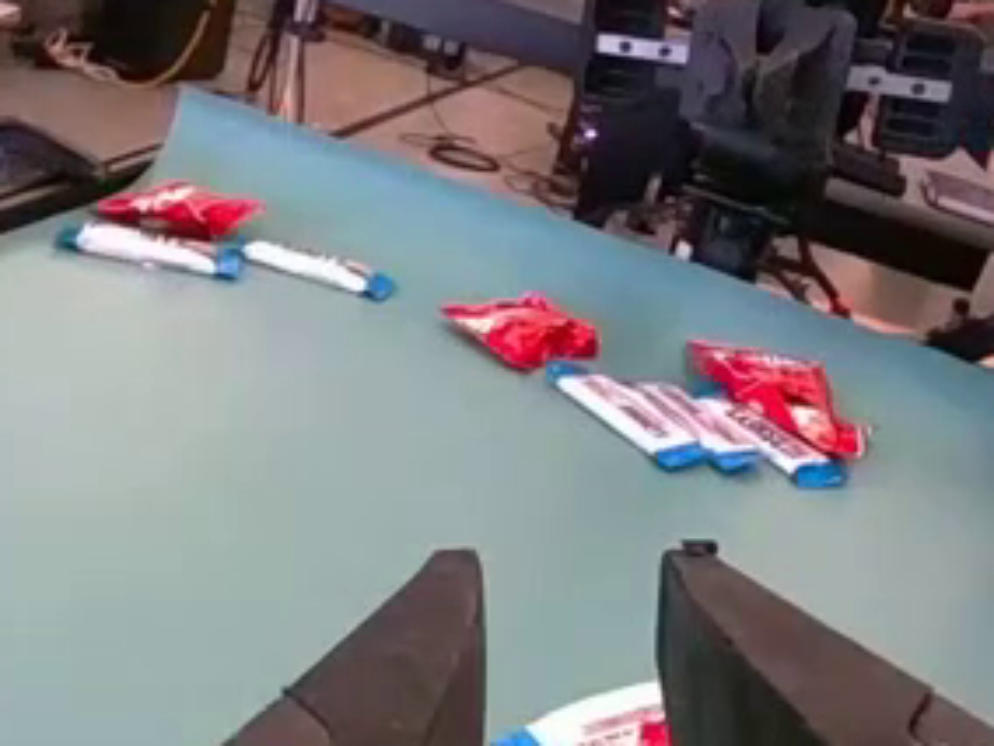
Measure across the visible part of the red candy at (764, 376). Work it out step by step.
True size ≈ 10.3 cm
Endpoints: (710, 343), (866, 437)
Size in the image = √((866 - 710)² + (437 - 343)²) = 182 px
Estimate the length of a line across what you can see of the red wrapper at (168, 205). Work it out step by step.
True size ≈ 7.3 cm
Endpoints: (119, 195), (242, 222)
Size in the image = √((242 - 119)² + (222 - 195)²) = 126 px
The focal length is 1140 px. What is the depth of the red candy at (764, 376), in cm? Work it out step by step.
Distance = focal length × true size / size in the image = 1140 × 10.3 / 182 = 64.5 cm
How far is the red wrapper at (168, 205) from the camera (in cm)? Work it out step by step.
Distance = focal length × true size / size in the image = 1140 × 7.3 / 126 = 66.0 cm
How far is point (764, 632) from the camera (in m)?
0.086
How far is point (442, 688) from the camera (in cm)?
7.6
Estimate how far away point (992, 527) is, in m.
0.568
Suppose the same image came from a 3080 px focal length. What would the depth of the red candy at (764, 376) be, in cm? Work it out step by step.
Distance = focal length × true size / size in the image = 3080 × 10.3 / 182 = 174.3 cm
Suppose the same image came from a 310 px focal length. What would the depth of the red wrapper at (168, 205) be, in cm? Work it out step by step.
Distance = focal length × true size / size in the image = 310 × 7.3 / 126 = 18.0 cm
